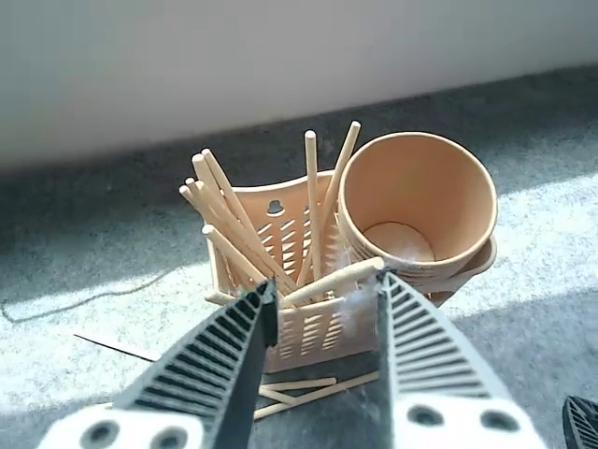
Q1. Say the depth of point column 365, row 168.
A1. Roughly 0.223 m.

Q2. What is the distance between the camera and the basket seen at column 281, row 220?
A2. Roughly 0.266 m.

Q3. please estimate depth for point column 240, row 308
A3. Roughly 0.123 m.

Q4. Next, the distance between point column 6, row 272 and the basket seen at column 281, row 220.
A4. Roughly 0.277 m.

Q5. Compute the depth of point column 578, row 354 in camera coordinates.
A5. Roughly 0.346 m.

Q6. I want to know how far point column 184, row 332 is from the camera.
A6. Roughly 0.351 m.

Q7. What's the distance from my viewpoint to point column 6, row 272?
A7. Roughly 0.376 m.

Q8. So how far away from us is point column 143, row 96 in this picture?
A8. Roughly 0.392 m.

